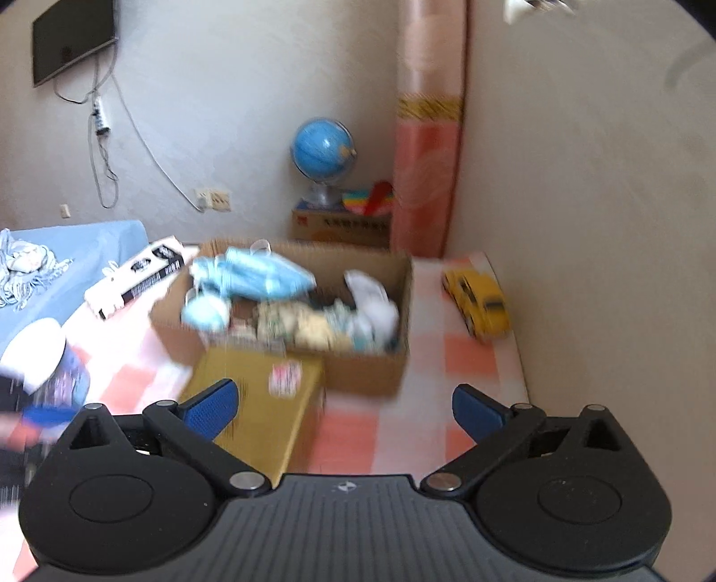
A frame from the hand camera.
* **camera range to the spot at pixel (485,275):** 14.0 in
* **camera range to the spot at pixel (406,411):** 10.5 in
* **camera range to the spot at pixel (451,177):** 29.3 in
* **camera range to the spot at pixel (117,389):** 10.9 in
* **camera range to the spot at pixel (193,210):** 52.9 in
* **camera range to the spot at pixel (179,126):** 43.3 in
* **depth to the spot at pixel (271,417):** 7.7 in
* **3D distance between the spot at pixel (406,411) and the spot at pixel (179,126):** 54.7 in
